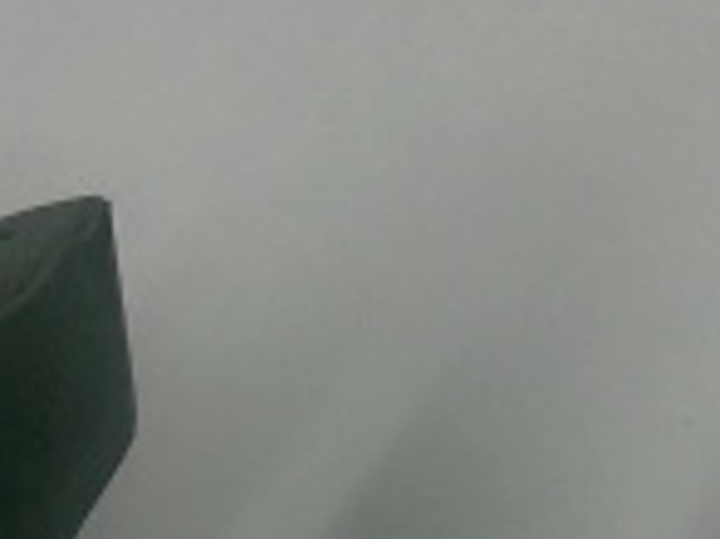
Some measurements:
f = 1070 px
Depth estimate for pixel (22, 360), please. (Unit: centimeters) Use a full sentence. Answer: From where the picture was taken, pixel (22, 360) is about 8.6 centimeters away.
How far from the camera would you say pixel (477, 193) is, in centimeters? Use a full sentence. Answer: Pixel (477, 193) sits 15.2 centimeters from the camera.
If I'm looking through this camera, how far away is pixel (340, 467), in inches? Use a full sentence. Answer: The camera sees pixel (340, 467) at a depth of 5.1 inches.
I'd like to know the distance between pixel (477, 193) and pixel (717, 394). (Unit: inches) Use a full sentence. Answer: The Euclidean distance from pixel (477, 193) to pixel (717, 394) measures 1.7 inches.
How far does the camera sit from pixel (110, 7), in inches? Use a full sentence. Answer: Pixel (110, 7) lies at roughly 7.1 inches from the camera.
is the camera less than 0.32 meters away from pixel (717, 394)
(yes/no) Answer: yes
